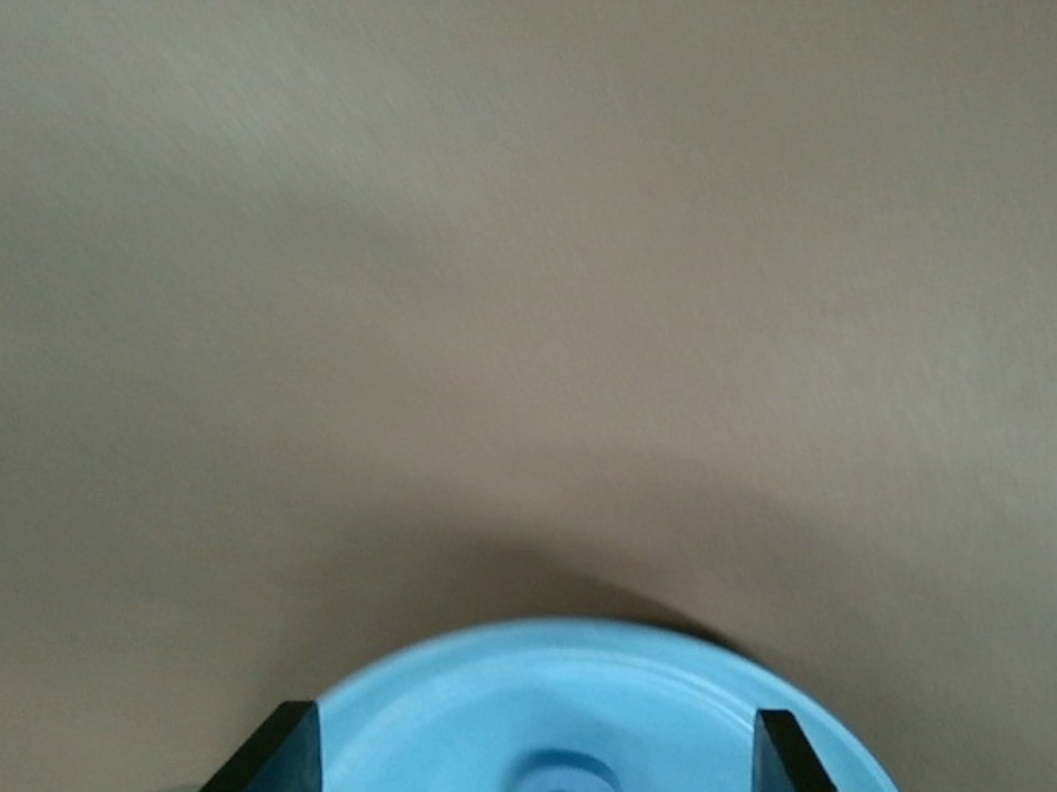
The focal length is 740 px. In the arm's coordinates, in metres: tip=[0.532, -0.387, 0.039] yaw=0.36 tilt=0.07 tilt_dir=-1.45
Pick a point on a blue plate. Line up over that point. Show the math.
Blue plate: at (560, 762)
Where the gripper would land: (549, 674)
Offset right in the picture ≈ 0.003 m
Offset up in the picture ≈ -0.026 m
Picture right, in the arm's axes = (cos(yaw), sin(yaw)) = (cos(0.36), sin(0.36)) = (0.936, 0.352)
Picture up, in the arm's axes = (-sin(yaw), cos(yaw)) = (-0.352, 0.936)
Move = offset right × picture right + offset up × picture up = 0.003 × (0.936, 0.352) + (-0.026) × (-0.352, 0.936) = (0.012, -0.023) m
New position = tip + move = (0.532, -0.387) + (0.012, -0.023) = (0.544, -0.410) m
Distance to move = √(0.012² + (-0.023)²) = 0.026 m
Lined up before the move (within 0.02 m)? 0.026 ≥ 0.02, so no
